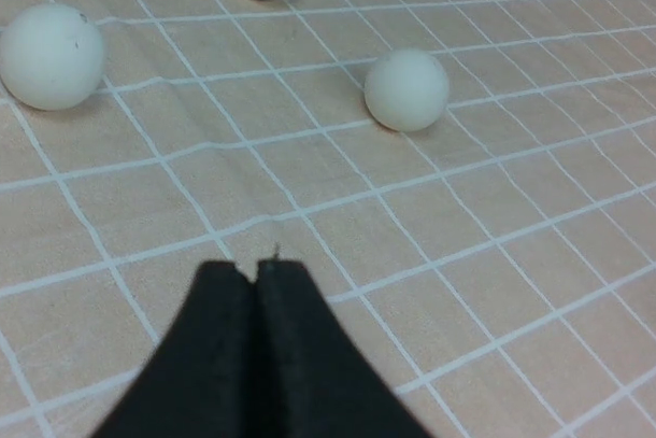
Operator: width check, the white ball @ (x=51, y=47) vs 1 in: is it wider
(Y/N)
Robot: Y
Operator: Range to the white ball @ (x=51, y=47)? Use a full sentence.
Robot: The estimated depth of the white ball @ (x=51, y=47) from the camera is 13.3 in.
